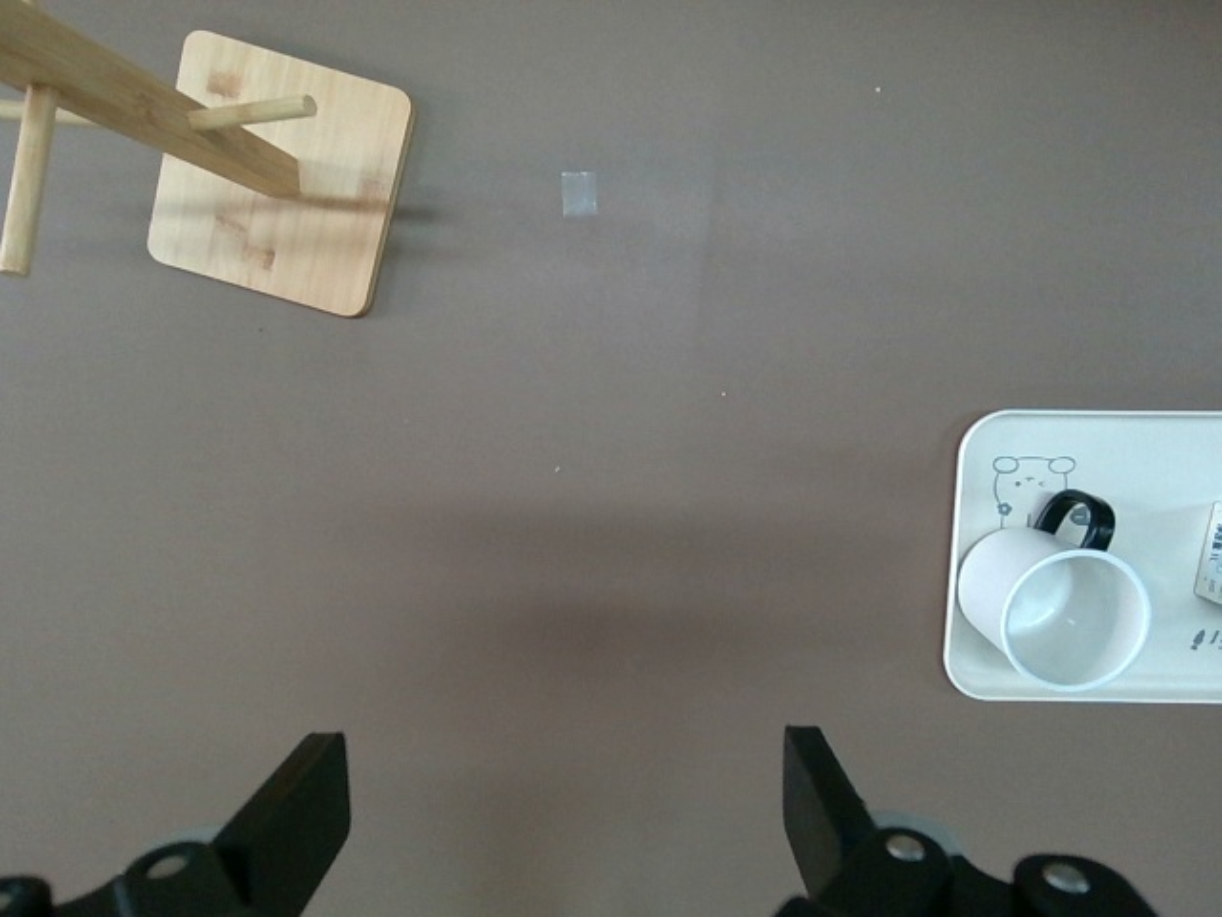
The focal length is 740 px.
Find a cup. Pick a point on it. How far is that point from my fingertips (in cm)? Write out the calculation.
Where the fingertips would meet: at (570, 747), depth ~ 16.4 cm
Cup: at (1062, 606), depth ~ 53.2 cm
Forward = object depth - fingertip depth = 53.2 - 16.4 = 36.8 cm
Right of the fingertips ~ 33.3 cm
Down from the fingertips ~ 3.9 cm
Straight-line distance = sqrt(forward**2 + right**2 + down**2) = sqrt(36.8**2 + 33.3**2 + 3.9**2) = 49.8 cm
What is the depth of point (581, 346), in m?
0.53
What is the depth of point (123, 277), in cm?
53.3
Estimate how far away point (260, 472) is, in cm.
55.1
